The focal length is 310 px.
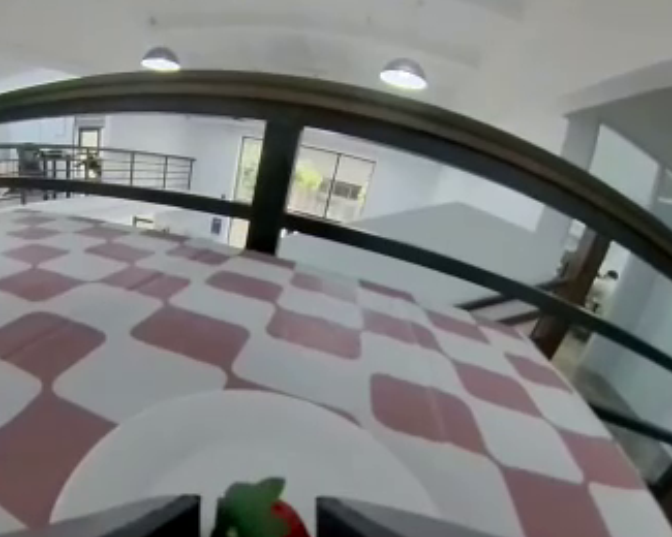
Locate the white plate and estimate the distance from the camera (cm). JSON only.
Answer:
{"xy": [195, 438], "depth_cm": 11.7}

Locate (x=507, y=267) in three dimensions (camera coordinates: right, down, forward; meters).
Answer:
(1.138, -0.038, 2.068)

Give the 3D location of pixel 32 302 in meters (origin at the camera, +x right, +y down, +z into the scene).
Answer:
(-0.245, 0.015, 0.179)

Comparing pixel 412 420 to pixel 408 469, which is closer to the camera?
pixel 408 469

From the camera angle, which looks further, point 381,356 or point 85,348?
point 381,356

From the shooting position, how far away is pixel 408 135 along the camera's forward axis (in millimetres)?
502

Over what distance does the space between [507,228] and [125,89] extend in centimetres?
222.2

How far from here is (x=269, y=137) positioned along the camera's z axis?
51.6 centimetres

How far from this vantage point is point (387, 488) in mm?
125

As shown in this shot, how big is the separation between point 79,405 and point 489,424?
0.882ft

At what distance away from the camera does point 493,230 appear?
2089 mm

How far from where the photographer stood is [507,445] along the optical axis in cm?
19.2

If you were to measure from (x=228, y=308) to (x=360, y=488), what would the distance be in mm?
193

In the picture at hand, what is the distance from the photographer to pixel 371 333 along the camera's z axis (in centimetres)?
29.9

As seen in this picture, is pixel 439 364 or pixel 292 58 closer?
pixel 439 364

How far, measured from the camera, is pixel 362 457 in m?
0.138

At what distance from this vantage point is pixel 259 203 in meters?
0.542

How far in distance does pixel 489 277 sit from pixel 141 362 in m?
0.568
